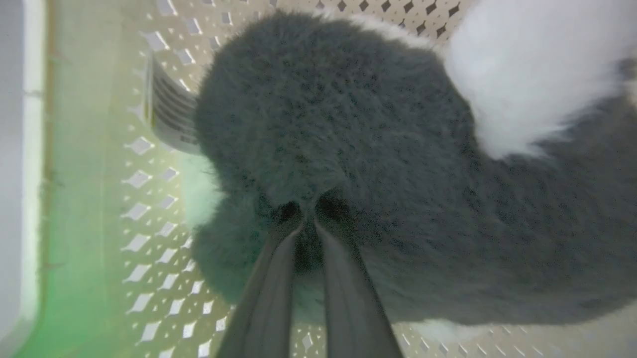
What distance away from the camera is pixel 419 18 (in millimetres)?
147

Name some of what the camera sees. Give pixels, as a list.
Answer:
- plush laundry [398, 163]

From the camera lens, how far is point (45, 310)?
62 mm
